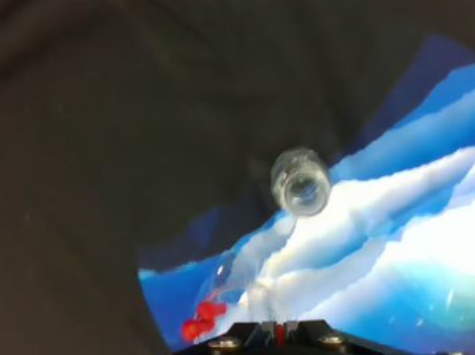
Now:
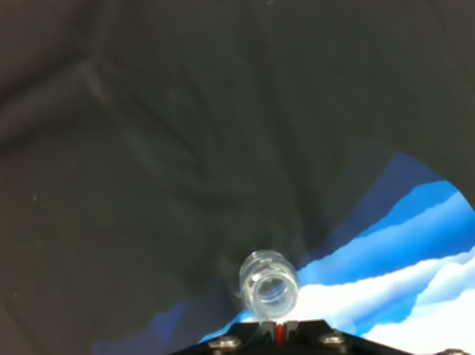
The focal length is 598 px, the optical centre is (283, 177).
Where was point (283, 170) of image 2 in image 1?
[309, 63]
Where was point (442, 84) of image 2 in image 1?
out of view
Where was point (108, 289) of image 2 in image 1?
[141, 195]
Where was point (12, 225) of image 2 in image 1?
[40, 137]
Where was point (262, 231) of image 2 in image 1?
[290, 128]
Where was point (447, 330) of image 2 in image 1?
out of view
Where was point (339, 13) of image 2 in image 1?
out of view
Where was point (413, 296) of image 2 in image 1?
[450, 187]
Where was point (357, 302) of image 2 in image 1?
[392, 196]
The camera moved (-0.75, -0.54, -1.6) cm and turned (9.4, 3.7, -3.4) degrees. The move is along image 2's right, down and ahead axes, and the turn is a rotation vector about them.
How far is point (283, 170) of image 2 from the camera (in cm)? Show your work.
Same point in image 1: (309, 63)
Lens distortion: small
Without the rotation = (309, 63) rotated by (-9.4, -3.7, 3.4) degrees = (274, 163)
Disparity in x = 274 - 283 = -9 px, too small to triangulate
Depth by eye: about 51.2 cm
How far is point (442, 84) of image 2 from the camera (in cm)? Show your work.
Same point in image 1: out of view, so can't triangulate
Depth by eye: about 52.2 cm
